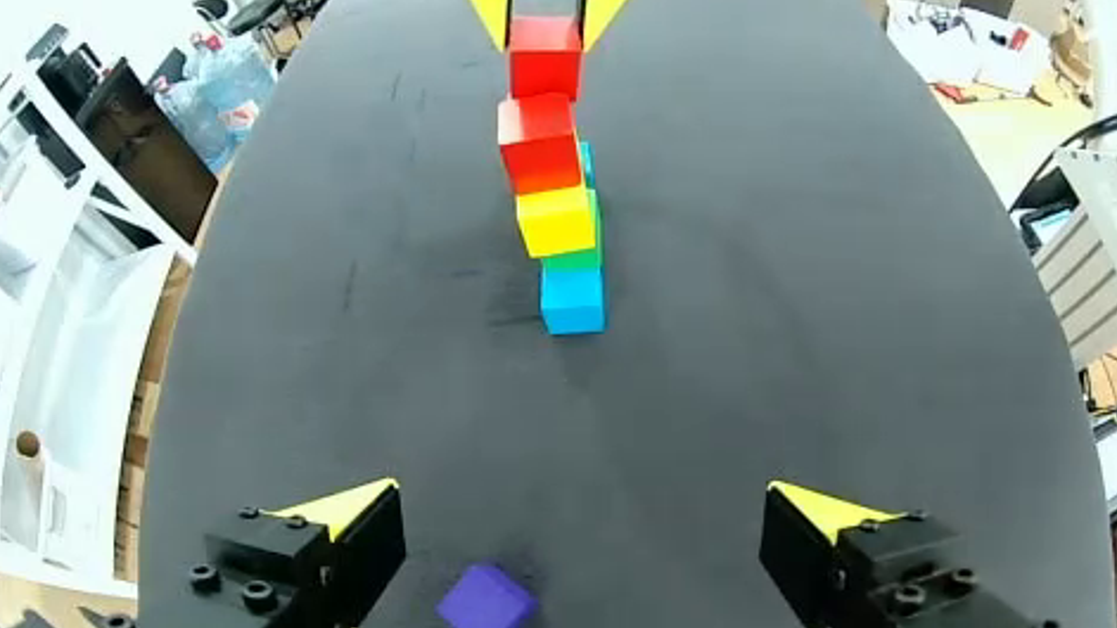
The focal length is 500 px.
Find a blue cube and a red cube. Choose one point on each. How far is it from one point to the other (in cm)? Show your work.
Blue cube: pixel (570, 290), depth ≈ 25.5 cm
Red cube: pixel (539, 141), depth ≈ 18.8 cm
Offset across the image ≈ 5.7 cm
Depth offset = 25.5 − 18.8 = 6.7 cm
Distance = √(offset across the image² + depth offset²) = √(5.7² + 6.7²) = 8.8 cm
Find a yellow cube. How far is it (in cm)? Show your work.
Pixel: (553, 219)
Edge pixels: (521, 227), (594, 215)
Apparent size = √((594 − 521)² + (227 − 215)²) = 74 px
Real size ≈ 3.1 cm
Depth = focal length × real size ÷ apparent size = 500 × 3.1 ÷ 74 = 20.9 cm
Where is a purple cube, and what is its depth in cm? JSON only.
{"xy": [487, 603], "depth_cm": 18.8}
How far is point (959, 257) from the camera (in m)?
0.272
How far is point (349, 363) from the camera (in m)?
0.284
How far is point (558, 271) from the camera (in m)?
0.259
